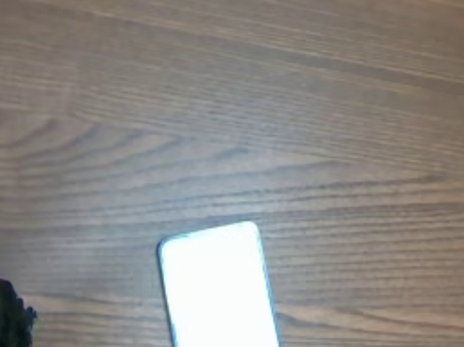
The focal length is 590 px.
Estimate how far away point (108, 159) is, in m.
0.434
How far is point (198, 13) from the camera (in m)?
0.493
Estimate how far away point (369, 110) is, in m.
0.528
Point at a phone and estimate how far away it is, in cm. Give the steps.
Pixel: (216, 283)
Edges: (175, 341), (274, 322)
Apparent span = √((274 − 175)² + (341 − 322)²) = 101 px
Actual span ≈ 7.2 cm
Depth = focal length × actual span / apparent span = 590 × 7.2 / 101 = 42.1 cm
